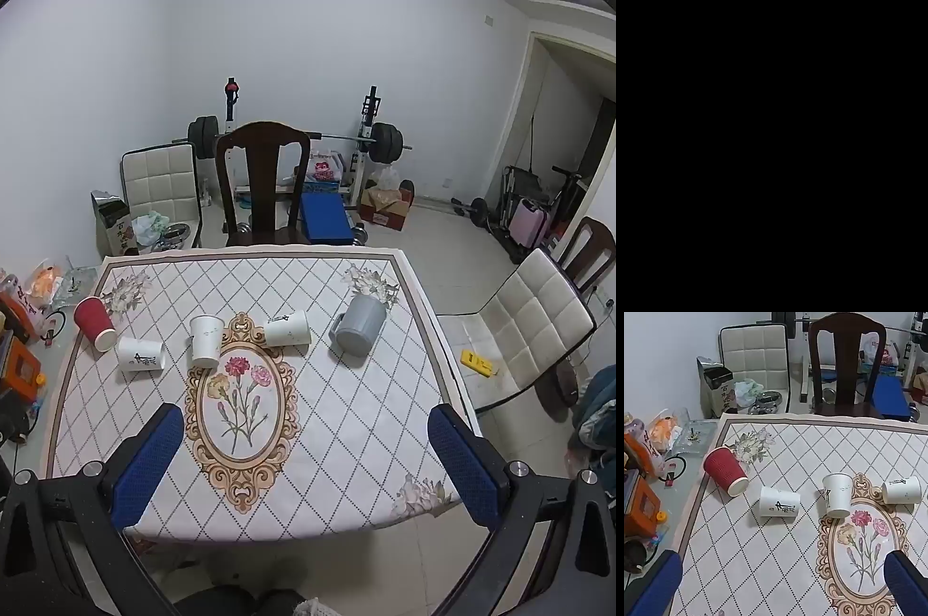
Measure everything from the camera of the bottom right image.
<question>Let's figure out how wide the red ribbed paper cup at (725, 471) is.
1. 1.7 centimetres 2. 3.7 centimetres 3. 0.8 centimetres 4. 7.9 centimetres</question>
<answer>4. 7.9 centimetres</answer>
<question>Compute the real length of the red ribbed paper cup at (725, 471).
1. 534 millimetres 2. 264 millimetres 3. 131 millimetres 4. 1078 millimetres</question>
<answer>3. 131 millimetres</answer>
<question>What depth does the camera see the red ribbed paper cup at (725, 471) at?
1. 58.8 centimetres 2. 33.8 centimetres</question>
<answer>1. 58.8 centimetres</answer>
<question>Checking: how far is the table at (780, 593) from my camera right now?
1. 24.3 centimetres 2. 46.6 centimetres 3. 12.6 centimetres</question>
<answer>2. 46.6 centimetres</answer>
